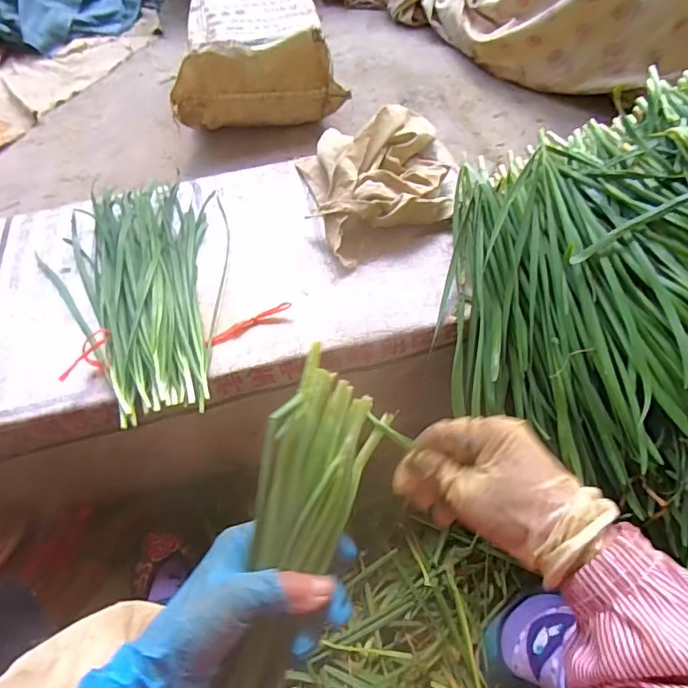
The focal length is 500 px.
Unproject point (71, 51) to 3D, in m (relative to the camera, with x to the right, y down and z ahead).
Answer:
(-0.788, -0.847, 1.441)

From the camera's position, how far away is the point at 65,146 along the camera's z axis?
1228mm

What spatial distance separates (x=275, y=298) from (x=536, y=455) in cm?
36.4

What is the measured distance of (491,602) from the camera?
593 millimetres

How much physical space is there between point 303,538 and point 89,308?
0.42 metres

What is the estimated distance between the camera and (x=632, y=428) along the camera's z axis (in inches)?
16.99

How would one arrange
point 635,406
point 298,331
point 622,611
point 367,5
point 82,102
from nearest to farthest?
1. point 622,611
2. point 635,406
3. point 298,331
4. point 82,102
5. point 367,5

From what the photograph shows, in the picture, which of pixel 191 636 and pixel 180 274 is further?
pixel 180 274

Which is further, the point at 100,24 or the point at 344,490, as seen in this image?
the point at 100,24

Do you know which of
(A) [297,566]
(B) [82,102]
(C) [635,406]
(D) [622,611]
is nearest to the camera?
(D) [622,611]

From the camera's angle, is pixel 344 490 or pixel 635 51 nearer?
pixel 344 490

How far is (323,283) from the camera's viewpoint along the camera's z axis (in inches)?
22.89

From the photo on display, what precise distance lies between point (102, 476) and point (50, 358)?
0.17 metres

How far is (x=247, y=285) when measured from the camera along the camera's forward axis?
583 mm

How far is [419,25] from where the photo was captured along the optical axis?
140.5cm

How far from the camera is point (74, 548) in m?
0.65

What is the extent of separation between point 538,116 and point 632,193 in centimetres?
76.3

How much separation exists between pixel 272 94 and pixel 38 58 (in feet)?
2.76

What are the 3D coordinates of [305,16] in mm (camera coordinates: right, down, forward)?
(-86, -729, 1110)

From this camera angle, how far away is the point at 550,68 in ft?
3.82

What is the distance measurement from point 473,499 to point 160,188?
594mm

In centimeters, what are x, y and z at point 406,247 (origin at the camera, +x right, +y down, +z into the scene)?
(7.7, -11.8, 61.0)

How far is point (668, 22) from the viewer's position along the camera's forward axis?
100.0 cm
